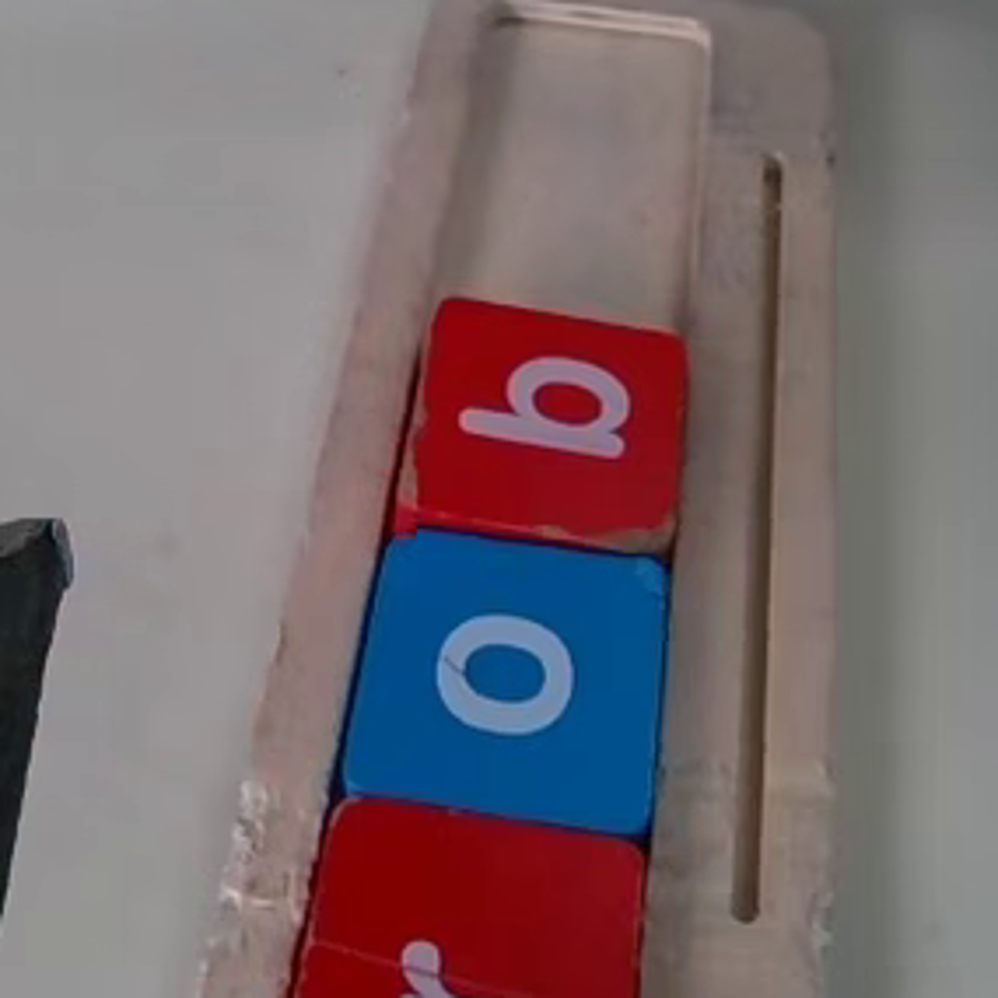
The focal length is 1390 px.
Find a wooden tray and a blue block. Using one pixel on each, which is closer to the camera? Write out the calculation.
Wooden tray: at (607, 148), depth: about 19.4 cm
Blue block: at (513, 656), depth: about 14.1 cm
Depths: 14.1 < 19.4
Answer: blue block
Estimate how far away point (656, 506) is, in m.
0.151
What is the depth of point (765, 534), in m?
0.157
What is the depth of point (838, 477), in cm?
17.1
